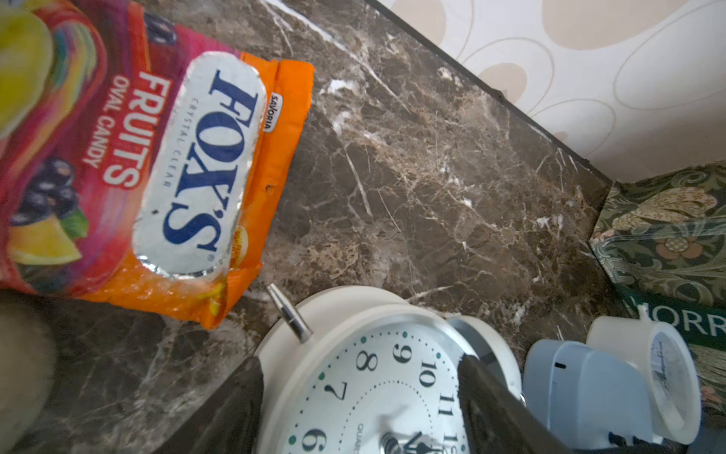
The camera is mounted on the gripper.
* **depth at the spot at column 597, row 299:** 25.5 centimeters
* **camera depth of the spot at column 137, row 151:** 9.7 centimeters
* **greater camera distance (the spot at column 242, row 344, the spot at column 237, row 377):** the spot at column 242, row 344
* **viewer distance to the spot at column 123, row 61:** 10.0 centimeters
* **the spot at column 202, row 336 depth:** 11.8 centimeters
* **the spot at column 137, row 438 range from camera:** 10.3 centimeters
